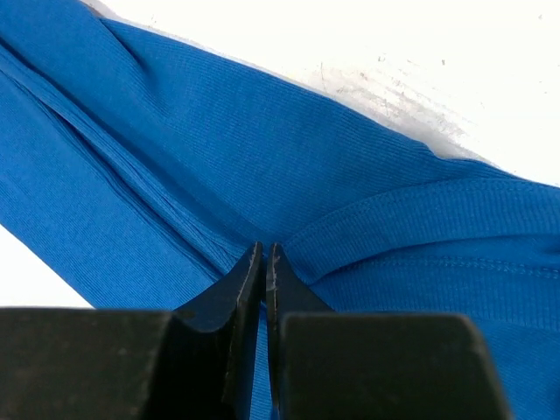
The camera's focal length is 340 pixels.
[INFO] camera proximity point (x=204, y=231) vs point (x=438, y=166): point (x=438, y=166)
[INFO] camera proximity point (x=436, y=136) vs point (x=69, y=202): point (x=436, y=136)
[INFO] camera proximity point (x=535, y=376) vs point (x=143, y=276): point (x=535, y=376)
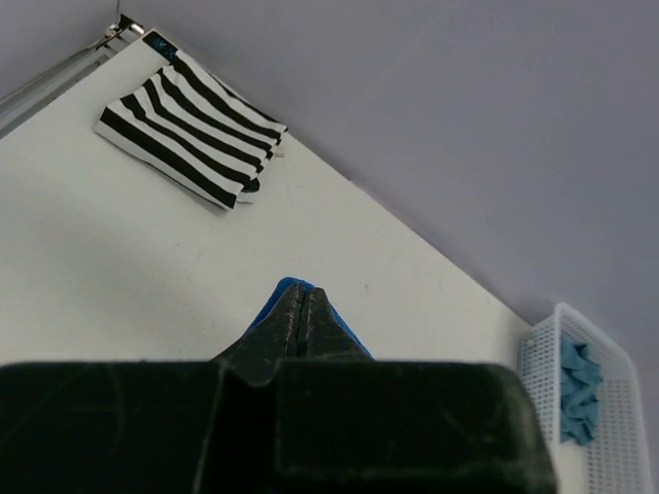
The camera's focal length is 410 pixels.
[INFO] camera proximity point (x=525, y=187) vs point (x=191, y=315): point (x=191, y=315)
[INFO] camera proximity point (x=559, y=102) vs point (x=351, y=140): point (x=559, y=102)
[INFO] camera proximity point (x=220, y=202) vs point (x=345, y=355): point (x=345, y=355)
